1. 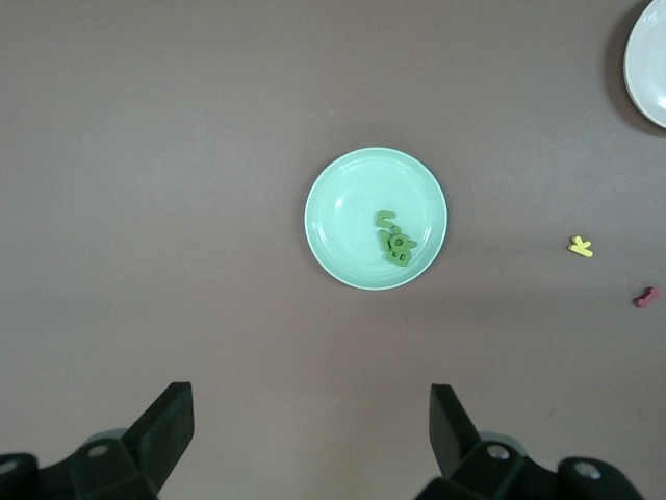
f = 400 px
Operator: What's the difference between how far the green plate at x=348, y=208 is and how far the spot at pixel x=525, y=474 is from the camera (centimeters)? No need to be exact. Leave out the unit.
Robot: 49
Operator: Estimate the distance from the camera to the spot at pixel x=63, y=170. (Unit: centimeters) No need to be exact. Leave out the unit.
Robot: 59
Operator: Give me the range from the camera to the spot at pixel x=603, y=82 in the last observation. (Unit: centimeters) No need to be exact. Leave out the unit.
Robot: 56
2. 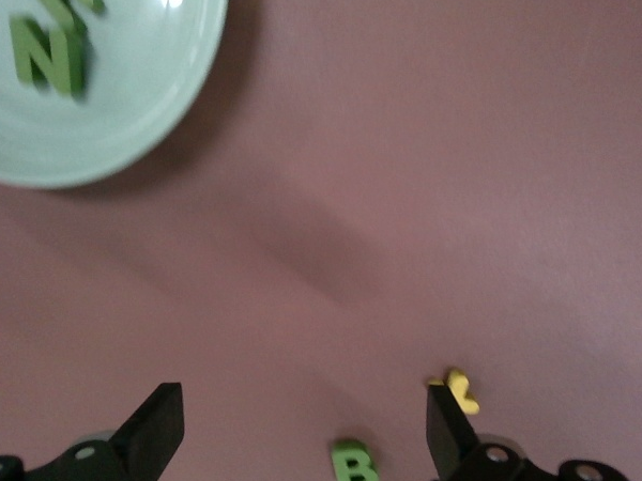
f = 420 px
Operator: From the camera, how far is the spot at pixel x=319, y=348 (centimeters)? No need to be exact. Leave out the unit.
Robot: 24
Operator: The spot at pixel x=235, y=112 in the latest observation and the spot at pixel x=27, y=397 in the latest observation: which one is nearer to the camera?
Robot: spot at pixel x=235, y=112 in the latest observation
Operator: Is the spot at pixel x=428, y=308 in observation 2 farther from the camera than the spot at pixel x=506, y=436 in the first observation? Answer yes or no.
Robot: No.
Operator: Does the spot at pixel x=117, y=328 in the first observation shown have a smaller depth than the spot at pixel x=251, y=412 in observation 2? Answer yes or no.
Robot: No.
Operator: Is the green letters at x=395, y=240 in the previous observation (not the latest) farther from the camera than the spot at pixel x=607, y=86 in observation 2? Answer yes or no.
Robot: Yes.
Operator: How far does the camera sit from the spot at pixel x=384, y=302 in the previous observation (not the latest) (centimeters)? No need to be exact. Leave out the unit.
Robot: 61
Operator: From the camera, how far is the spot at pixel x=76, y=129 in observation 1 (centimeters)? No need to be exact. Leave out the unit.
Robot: 58
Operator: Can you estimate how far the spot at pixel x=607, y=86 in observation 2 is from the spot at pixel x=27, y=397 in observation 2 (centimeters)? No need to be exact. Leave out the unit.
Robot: 38
